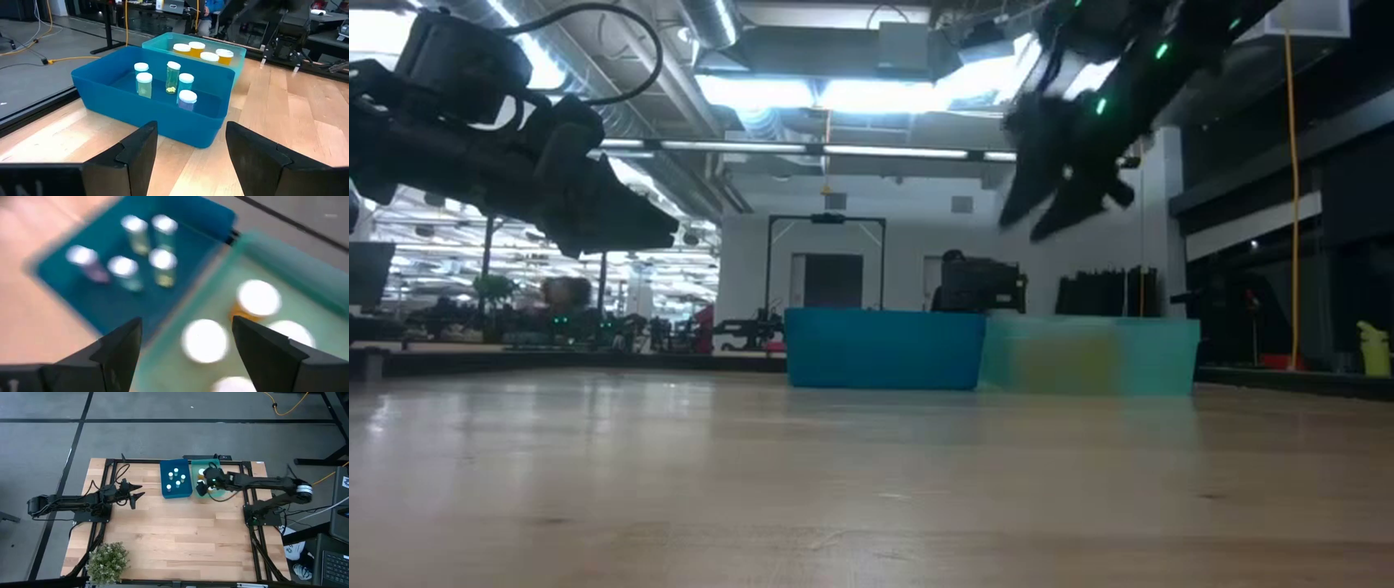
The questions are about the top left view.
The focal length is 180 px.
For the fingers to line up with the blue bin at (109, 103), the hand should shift 11.9 cm to the left.
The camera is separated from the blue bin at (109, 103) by 28.6 cm.
